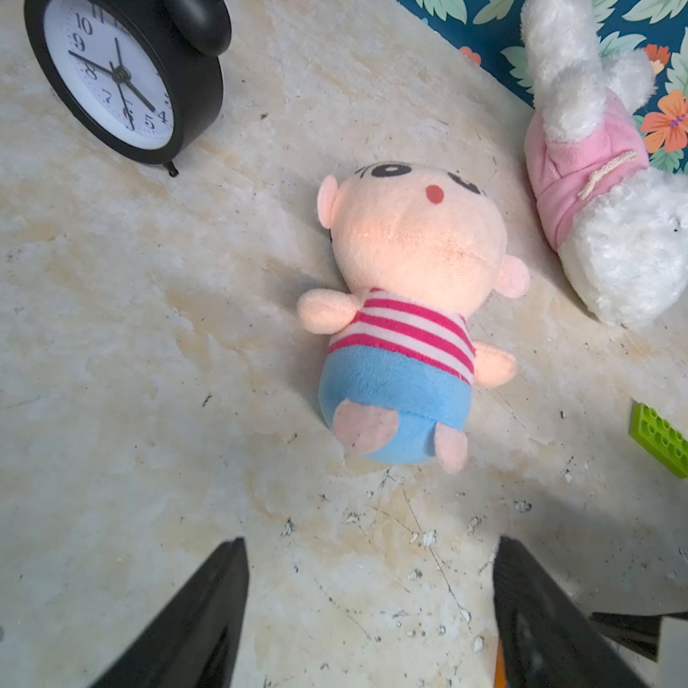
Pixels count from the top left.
**Question:** Fingertips: closer than 400mm to the white plush at (615, 197)?
**Answer:** Yes.

**Question:** Would the alarm clock at (128, 69) remain out ahead of the end effector after it moves 90mm forward?
**Answer:** Yes.

**Question:** Tell me whether the alarm clock at (128, 69) sits left of the fingers.
**Answer:** Yes.

**Question:** Please report the up or down distance, in the wrist camera image, between the gripper's pointing line and the alarm clock at (128, 69). Use a full sentence.
**Answer:** In the tool frame, the up-or-down offset from the tool line to the alarm clock at (128, 69) is 111mm up.

